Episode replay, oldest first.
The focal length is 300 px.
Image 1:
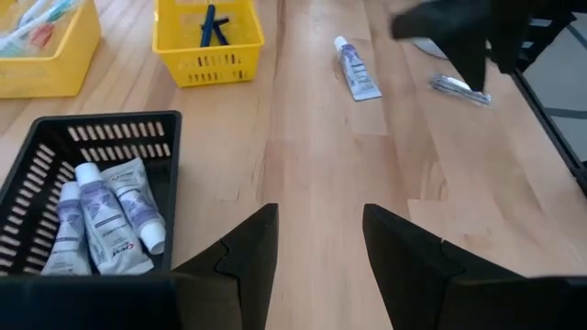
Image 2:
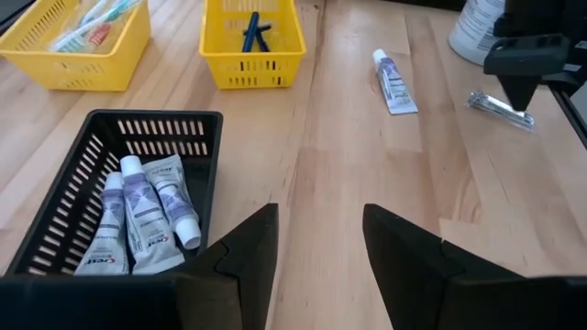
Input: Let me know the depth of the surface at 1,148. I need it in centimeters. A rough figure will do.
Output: 28
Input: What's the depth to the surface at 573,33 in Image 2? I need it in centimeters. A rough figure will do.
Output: 26
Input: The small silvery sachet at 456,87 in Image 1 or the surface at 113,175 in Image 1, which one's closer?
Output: surface at 113,175 in Image 1
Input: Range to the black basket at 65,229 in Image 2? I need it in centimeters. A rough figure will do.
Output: 21
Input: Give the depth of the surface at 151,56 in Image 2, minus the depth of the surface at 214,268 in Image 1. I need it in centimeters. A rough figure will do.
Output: 32
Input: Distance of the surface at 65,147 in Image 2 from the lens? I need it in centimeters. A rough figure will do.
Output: 29
